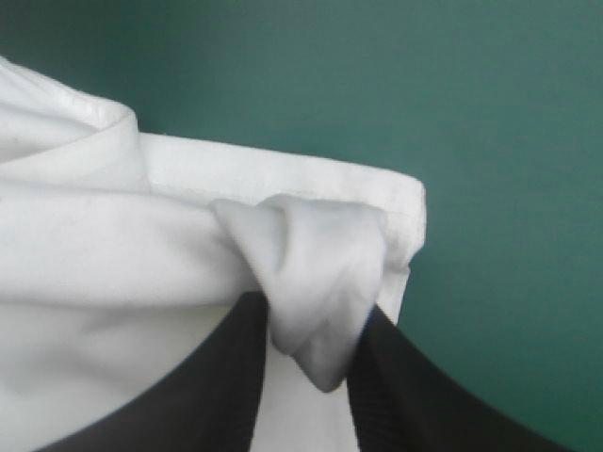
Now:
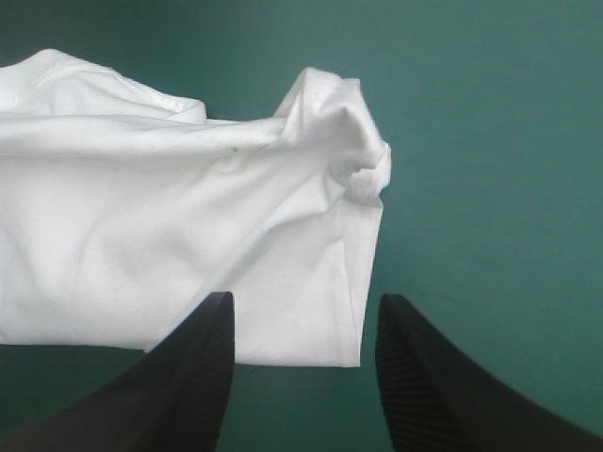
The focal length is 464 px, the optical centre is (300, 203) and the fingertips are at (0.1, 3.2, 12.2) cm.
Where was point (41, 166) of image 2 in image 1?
out of view
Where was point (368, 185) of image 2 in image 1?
[394, 251]
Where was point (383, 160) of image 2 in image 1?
[416, 210]
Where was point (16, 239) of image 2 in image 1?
out of view
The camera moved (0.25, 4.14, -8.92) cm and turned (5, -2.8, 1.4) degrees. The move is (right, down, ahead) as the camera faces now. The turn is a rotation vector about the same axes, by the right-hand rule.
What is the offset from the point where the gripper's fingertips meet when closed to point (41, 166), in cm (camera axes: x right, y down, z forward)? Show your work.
In image 1: out of view, so can't triangulate
Depth by eye: about 26.9 cm
Right of the camera: about -14.8 cm
Down from the camera: about -2.2 cm
Offset = (right, down, depth) - fingertips = (-14.8, -2.2, 26.9) - (0.1, 3.2, 12.2) = (-14.9, -5.4, 14.7) cm
If I closed now, would that point be between the fingertips? no
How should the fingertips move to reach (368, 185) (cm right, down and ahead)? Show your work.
In image 1: (394, 251)
Lens distortion: small
Corrected for the turn = (394, 251) rotated by (-5, 2.8, -1.4) degrees = (421, 291)
Parallax in y = 291 - 185 = 106 px
Pixels from centre = 291 - 203 = 88 px
Depth = (focal length * move down - pixels from centre * move ahead) / parallax = (464 * 4.14 - 88 * (-8.92)) / 106 = (1920.96 - (-784.96)) / 106 = 2705.92 / 106 = 25.5 cm
Right of the camera = (x - centre x) * depth / focal length = (368 - 300) * 25.5 / 464 = 3.7 cm
Down from the camera = (y - centre y) * depth / focal length = (185 - 203) * 25.5 / 464 = -1.0 cm
Offset = (right, down, depth) - fingertips = (3.7, -1.0, 25.5) - (0.1, 3.2, 12.2) = (3.6, -4.2, 13.3) cm
If I closed now, would that point be between the fingertips? no
